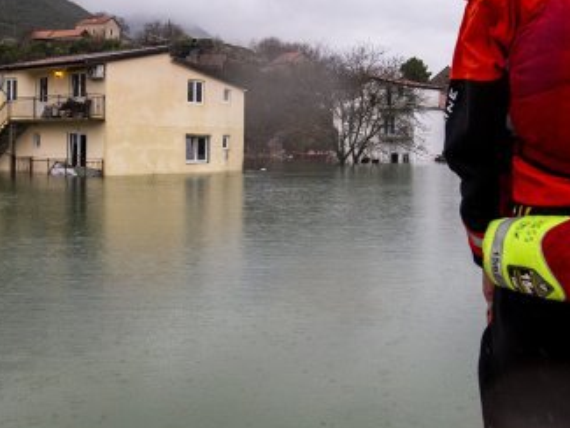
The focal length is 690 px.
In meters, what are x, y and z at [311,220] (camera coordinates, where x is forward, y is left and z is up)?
(10.61, -0.39, -0.06)

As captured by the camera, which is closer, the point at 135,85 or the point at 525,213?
the point at 525,213

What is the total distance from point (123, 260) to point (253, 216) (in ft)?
13.7

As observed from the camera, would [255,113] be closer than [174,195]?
No

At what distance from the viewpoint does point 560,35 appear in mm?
1193

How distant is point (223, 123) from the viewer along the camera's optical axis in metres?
24.9

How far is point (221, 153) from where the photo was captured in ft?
82.3

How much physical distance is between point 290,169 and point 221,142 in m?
3.69

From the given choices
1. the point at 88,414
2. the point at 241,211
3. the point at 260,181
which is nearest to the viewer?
the point at 88,414

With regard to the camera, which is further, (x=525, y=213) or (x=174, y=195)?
(x=174, y=195)

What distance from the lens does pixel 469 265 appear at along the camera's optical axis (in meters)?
6.96

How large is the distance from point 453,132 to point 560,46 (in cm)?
28

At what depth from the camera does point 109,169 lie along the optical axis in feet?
71.3

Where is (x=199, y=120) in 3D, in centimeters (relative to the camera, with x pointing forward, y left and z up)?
(2399, 301, 333)

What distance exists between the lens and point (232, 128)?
25392mm

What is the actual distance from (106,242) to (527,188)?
7.18 metres

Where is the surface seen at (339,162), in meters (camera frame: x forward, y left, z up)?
(34.22, -2.66, 2.65)

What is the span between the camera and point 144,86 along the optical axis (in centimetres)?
2236

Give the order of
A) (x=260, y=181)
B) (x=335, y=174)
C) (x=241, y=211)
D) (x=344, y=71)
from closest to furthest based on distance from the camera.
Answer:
(x=241, y=211) → (x=260, y=181) → (x=335, y=174) → (x=344, y=71)

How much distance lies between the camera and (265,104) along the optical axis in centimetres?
3568

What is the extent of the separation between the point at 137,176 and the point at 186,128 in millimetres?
3033

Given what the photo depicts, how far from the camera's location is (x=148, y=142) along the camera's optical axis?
74.3 ft

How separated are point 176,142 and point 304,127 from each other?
13.1 metres
